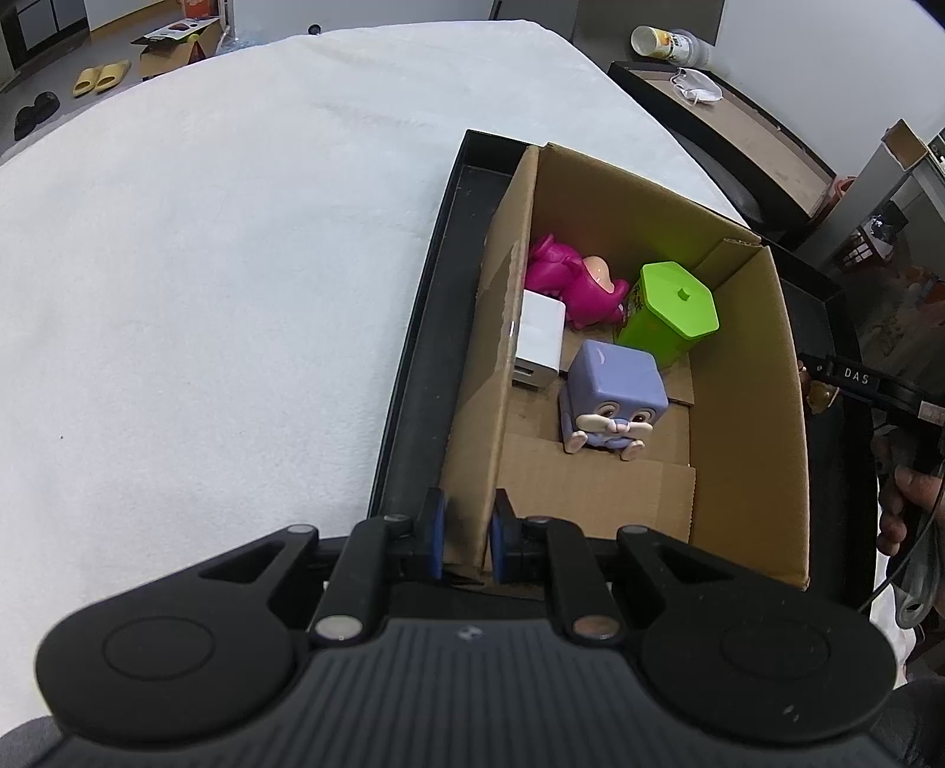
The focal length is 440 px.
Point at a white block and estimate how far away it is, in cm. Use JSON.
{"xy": [538, 341], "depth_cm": 22.6}
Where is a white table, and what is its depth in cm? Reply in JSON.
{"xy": [206, 266], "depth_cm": 24.6}
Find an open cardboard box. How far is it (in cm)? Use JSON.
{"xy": [749, 378], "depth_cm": 20.9}
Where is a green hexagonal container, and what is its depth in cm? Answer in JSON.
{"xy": [674, 306], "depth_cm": 22.4}
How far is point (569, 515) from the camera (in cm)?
21.4
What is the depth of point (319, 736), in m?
0.037
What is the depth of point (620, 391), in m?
0.201
